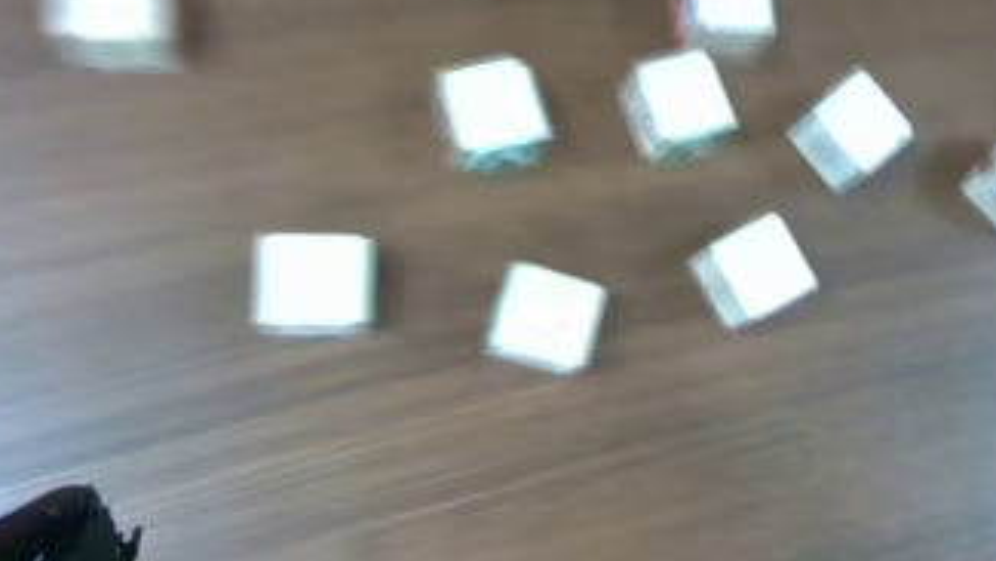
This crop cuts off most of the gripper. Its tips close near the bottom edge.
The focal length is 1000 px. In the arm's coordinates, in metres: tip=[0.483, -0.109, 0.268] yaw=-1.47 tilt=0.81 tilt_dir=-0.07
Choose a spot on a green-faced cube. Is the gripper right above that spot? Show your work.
Green-faced cube: pixel (488, 90)
Going straight down, the gripper lands at: (457, 539)
Offset right in the image ≈ 0.001 m
Offset up in the image ≈ 0.159 m
Image right, in the arm's axes = (cos(yaw), sin(yaw)) = (cos(-1.47), sin(-1.47)) = (0.101, -0.995)
Image up, in the arm's axes = (-sin(yaw), cos(yaw)) = (0.995, 0.101)
Move = offset right * image right + offset up * image up = 0.001 * (0.101, -0.995) + 0.159 * (0.995, 0.101) = (0.158, 0.015) m
Target = tip + move = (0.483, -0.109) + (0.158, 0.015) = (0.641, -0.094) m
Length of the move = sqrt(0.158^2 + 0.015^2) = 0.159 m
Lined up (within 0.02 m)? 0.159 >= 0.02, so no
